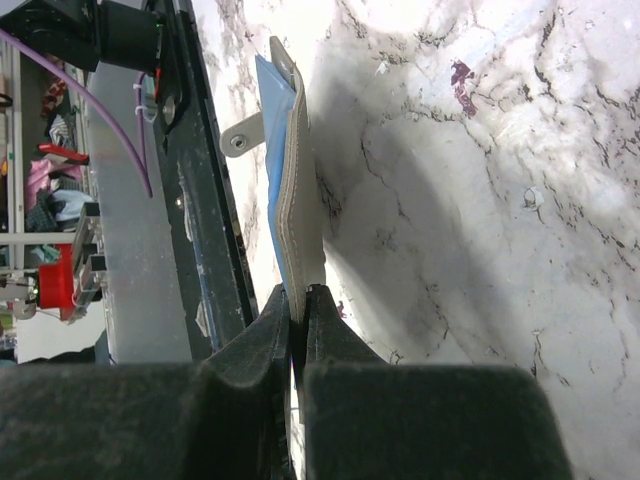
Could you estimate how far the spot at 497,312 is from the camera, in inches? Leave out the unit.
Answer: 6.1
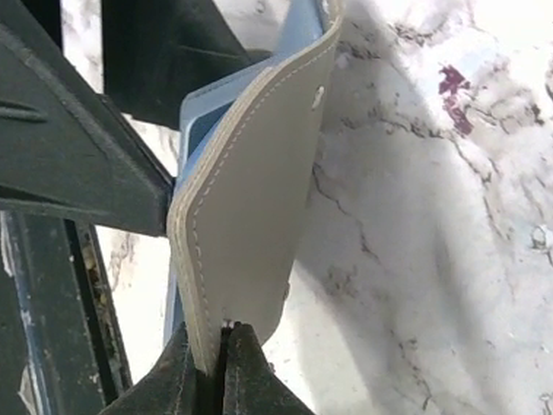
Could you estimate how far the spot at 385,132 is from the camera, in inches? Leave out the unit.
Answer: 8.5
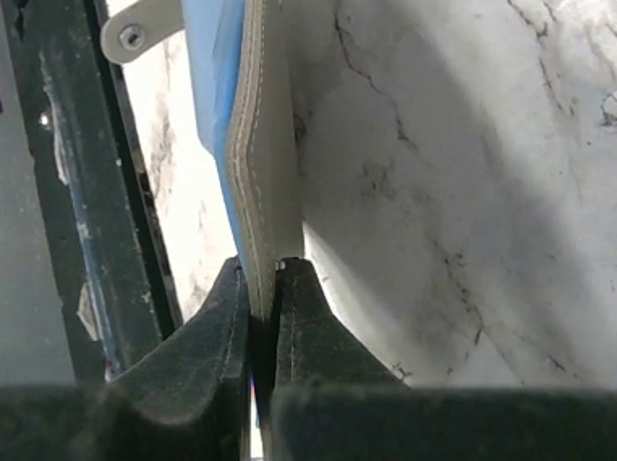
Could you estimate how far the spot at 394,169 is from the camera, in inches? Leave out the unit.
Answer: 7.4
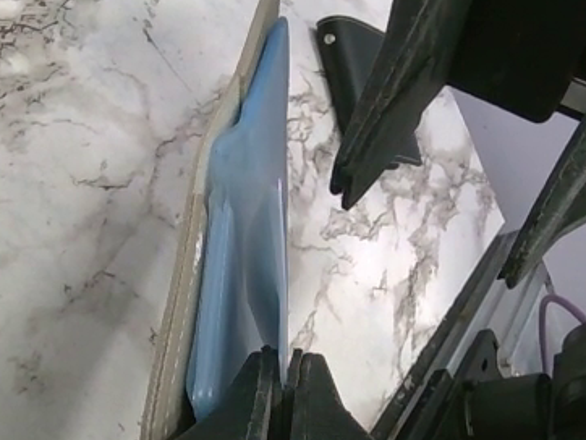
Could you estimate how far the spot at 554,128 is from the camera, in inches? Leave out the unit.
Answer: 25.6
